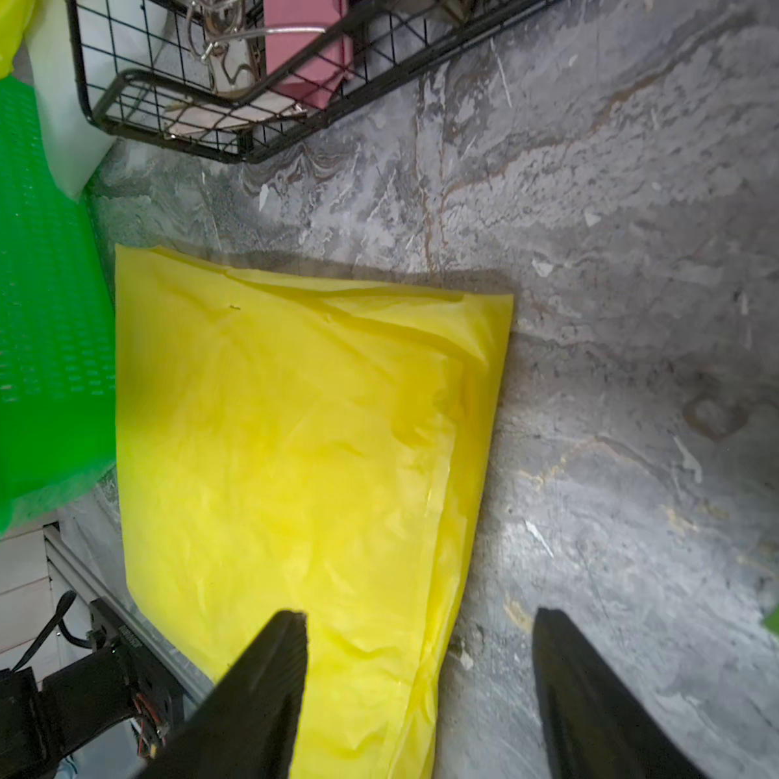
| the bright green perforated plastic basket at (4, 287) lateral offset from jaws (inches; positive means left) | 10.9 |
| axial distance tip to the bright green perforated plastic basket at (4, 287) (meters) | 0.214 |
